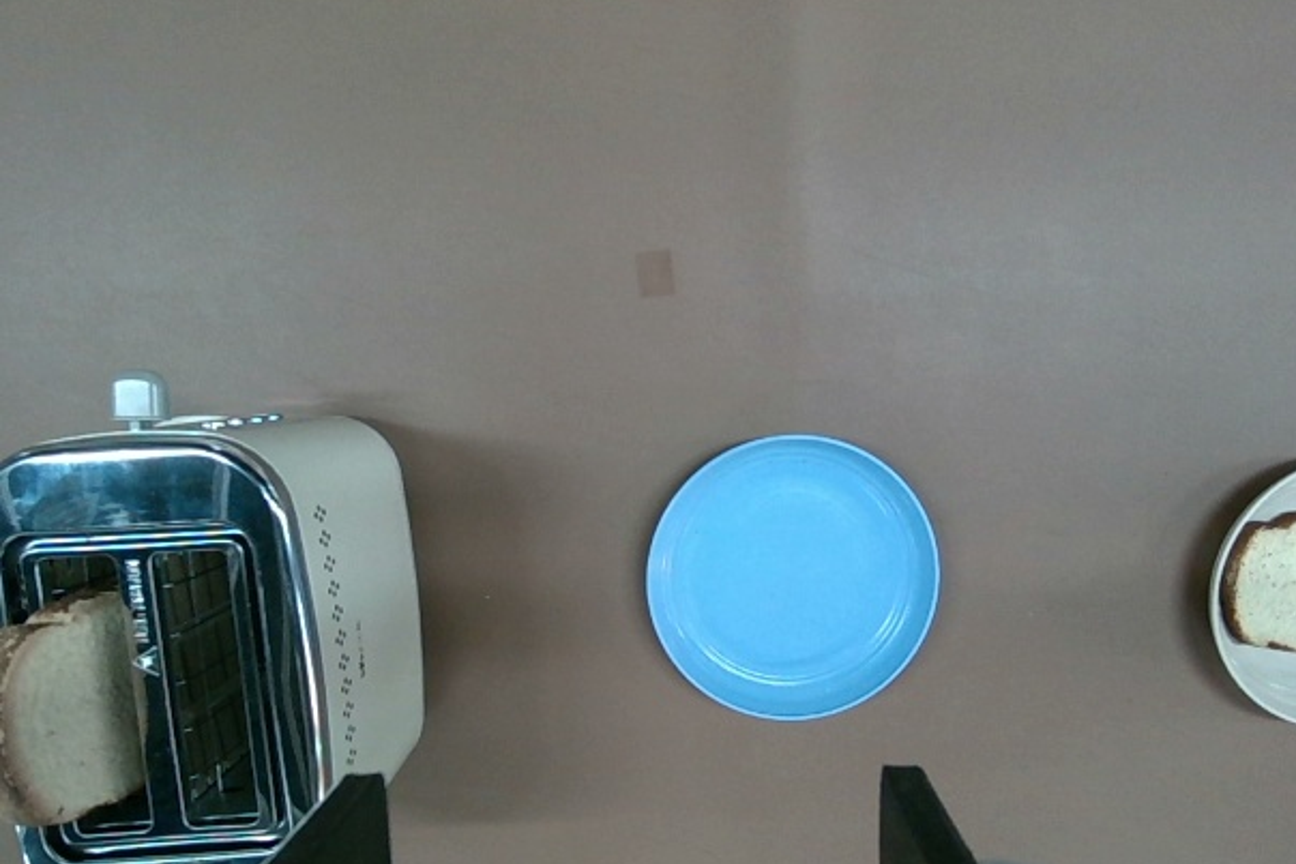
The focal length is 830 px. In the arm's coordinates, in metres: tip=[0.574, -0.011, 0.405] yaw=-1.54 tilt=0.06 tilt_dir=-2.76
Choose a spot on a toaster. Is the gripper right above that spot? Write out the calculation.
Toaster: pixel (204, 648)
Where the gripper would land: (667, 480)
Gap right in the image: about -0.237 m
Gap up in the image: about -0.060 m
Image right, in the arm's axes = (cos(yaw), sin(yaw)) = (cos(-1.54), sin(-1.54)) = (0.031, -1.000)
Image up, in the arm's axes = (-sin(yaw), cos(yaw)) = (1.000, 0.031)
Move = gap right * image right + gap up * image up = -0.237 * (0.031, -1.000) + (-0.060) * (1.000, 0.031) = (-0.067, 0.235) m
Target = tip + move = (0.574, -0.011) + (-0.067, 0.235) = (0.507, 0.224) m
Length of the move = sqrt((-0.067)^2 + 0.235^2) = 0.244 m
Lined up (within 0.02 m)? 0.244 >= 0.02, so no
